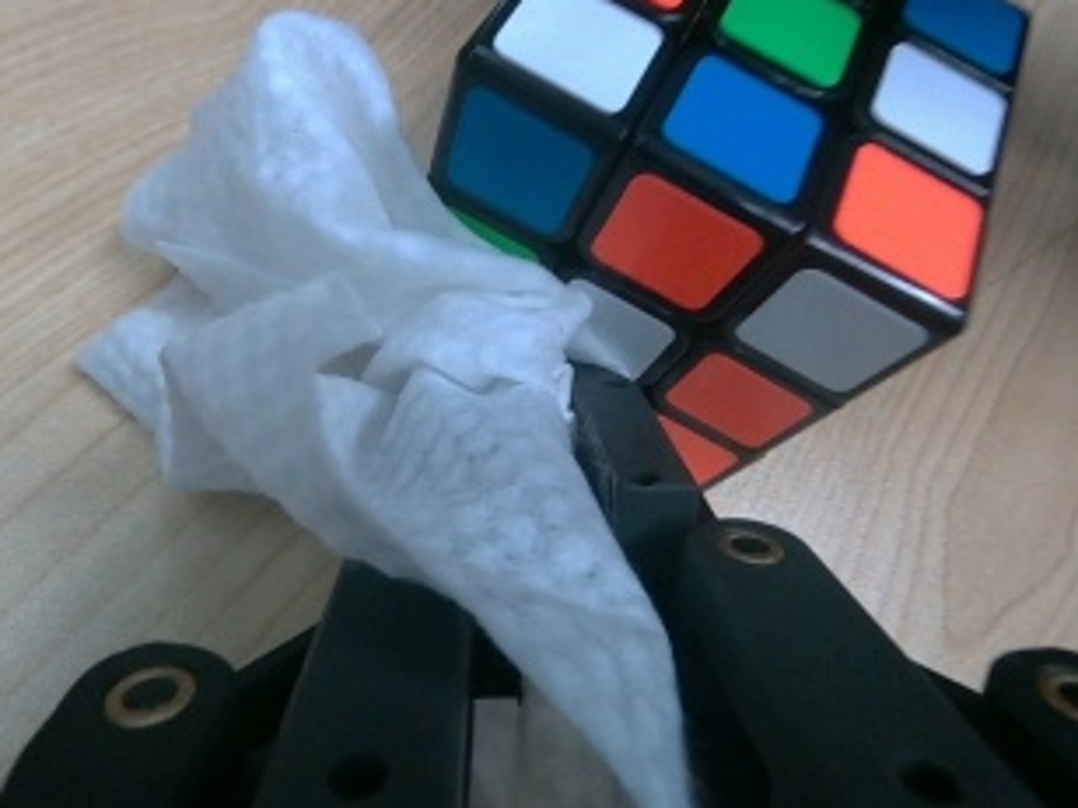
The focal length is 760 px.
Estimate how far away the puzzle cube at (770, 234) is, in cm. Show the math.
Actual size ≈ 4.9 cm
Endpoints: (484, 234), (981, 234)
Apparent size = 981 - 484 = 497 px
Depth = focal length * actual size / apparent size = 760 * 4.9 / 497 = 7.5 cm
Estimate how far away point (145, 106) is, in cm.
12.8
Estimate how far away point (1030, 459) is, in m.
0.14
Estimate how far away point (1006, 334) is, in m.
0.15
